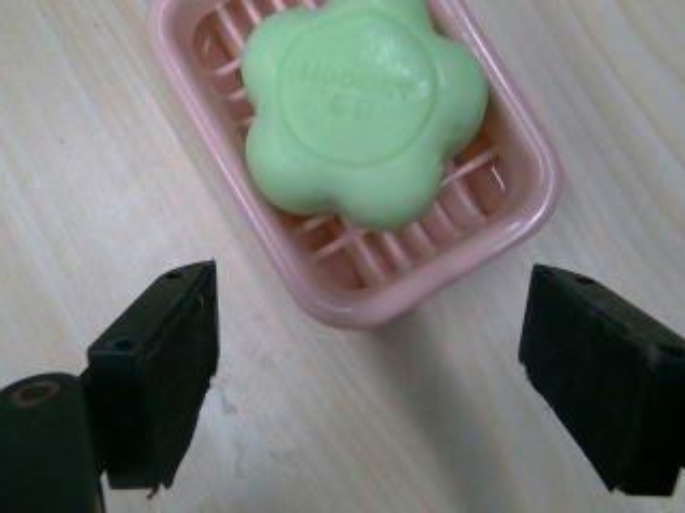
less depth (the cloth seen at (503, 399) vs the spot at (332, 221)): cloth not visible
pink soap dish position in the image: (501, 229)
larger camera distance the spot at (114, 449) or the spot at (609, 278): the spot at (609, 278)
